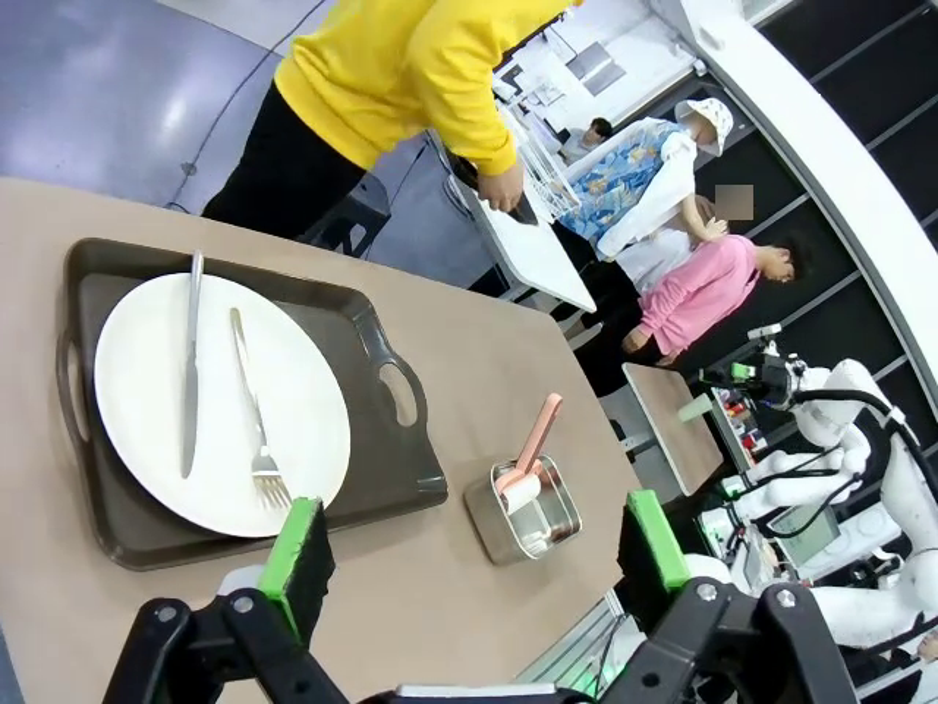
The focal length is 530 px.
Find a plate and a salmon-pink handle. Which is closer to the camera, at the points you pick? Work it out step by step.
Plate: at (141, 345), depth ~ 38.7 cm
Salmon-pink handle: at (548, 411), depth ~ 64.5 cm
Compare the depths: 38.7 < 64.5
Closer to the camera: plate
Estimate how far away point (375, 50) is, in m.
0.728
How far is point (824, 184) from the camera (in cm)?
321.5
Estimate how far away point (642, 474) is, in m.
2.119
